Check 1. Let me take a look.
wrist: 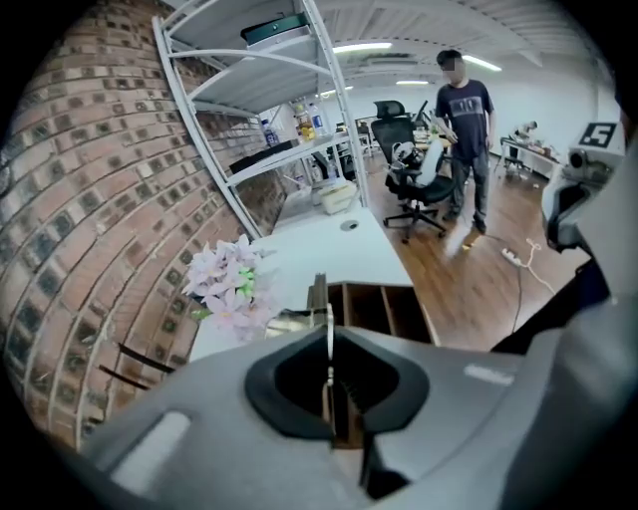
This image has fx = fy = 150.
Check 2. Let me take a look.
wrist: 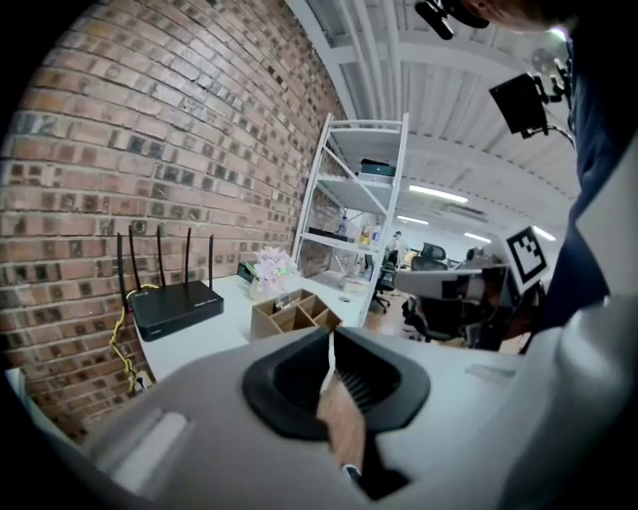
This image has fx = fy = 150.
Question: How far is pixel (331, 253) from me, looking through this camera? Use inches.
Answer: 69.9 inches

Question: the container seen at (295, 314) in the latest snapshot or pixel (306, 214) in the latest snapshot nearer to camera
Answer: The container seen at (295, 314) in the latest snapshot

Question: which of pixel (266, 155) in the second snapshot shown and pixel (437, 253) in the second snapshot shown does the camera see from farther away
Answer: Pixel (437, 253) in the second snapshot shown

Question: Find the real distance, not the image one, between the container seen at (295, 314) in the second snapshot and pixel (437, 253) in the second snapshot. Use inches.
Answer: 62.4 inches

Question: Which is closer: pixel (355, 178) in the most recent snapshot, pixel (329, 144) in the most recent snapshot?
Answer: Pixel (355, 178) in the most recent snapshot

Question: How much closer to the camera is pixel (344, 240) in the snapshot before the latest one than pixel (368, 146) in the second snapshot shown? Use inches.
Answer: 22.5 inches

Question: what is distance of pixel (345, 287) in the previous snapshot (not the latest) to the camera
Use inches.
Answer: 7.9 inches

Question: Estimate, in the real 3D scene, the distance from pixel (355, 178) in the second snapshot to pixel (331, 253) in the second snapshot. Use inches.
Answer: 40.9 inches

